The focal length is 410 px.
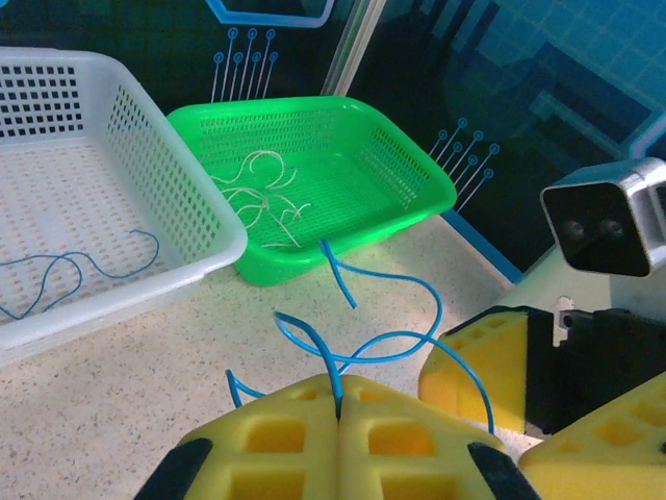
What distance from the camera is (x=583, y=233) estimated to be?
0.540 ft

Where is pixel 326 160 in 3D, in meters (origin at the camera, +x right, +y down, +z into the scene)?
(-0.011, -0.151, 0.693)

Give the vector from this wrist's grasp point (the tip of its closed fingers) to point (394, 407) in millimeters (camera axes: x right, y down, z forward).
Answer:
(10, -5, -19)

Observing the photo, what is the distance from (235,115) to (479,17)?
0.415 metres

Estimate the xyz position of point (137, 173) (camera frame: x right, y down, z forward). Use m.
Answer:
(-0.234, -0.091, 0.483)

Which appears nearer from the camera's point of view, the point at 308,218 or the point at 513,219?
the point at 308,218

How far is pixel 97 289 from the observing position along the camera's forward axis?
401mm

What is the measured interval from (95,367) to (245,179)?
12.48 inches

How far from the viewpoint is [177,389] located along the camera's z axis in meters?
0.374

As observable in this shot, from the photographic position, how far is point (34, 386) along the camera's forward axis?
33.4 cm

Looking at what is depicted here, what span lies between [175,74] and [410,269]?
0.456m

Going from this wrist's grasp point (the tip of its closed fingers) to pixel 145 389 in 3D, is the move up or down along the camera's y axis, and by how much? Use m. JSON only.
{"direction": "down", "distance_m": 0.092}

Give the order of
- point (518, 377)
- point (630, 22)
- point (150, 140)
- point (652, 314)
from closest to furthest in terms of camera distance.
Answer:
1. point (652, 314)
2. point (518, 377)
3. point (150, 140)
4. point (630, 22)

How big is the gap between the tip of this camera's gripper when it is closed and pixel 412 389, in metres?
0.405

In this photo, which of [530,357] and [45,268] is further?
[45,268]

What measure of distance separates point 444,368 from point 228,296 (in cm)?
32.9

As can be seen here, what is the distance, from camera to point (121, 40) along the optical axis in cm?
51.6

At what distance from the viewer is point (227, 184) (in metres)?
0.564

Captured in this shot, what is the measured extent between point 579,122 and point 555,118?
34mm

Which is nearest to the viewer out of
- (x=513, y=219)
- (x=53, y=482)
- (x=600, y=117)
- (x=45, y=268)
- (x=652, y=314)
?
(x=652, y=314)

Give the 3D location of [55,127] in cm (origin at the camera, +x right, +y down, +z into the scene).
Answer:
(-34.3, -15.1, 49.6)

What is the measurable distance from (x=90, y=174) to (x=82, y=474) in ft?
1.109

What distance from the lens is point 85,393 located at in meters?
0.345

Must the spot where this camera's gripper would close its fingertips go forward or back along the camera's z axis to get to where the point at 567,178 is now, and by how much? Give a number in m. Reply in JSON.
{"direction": "forward", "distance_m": 0.078}

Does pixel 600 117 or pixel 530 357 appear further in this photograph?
pixel 600 117

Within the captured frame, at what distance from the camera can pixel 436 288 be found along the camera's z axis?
1.953ft

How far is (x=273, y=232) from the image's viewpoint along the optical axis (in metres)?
0.539
